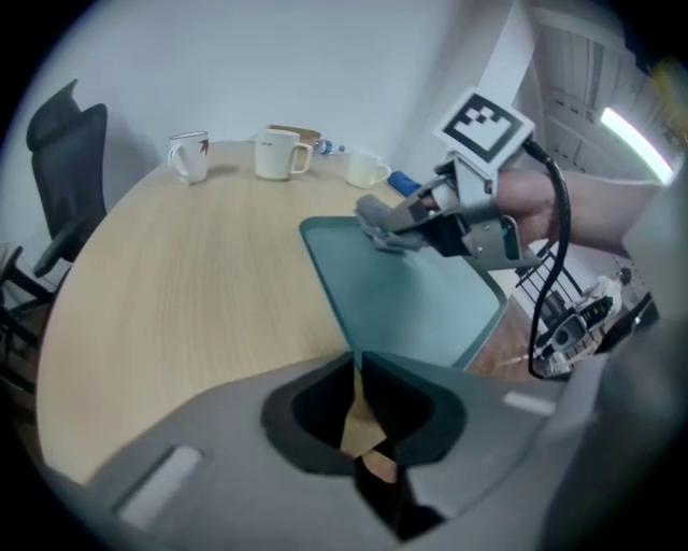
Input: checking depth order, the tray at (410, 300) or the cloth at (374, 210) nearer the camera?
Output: the tray
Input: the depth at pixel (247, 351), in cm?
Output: 10.0 cm
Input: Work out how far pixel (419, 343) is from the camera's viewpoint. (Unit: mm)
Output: 146 mm
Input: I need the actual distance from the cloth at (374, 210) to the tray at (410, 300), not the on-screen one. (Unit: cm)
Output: 12.9 cm
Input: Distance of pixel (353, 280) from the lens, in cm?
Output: 17.7 cm
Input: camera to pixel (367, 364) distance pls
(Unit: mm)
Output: 100 mm
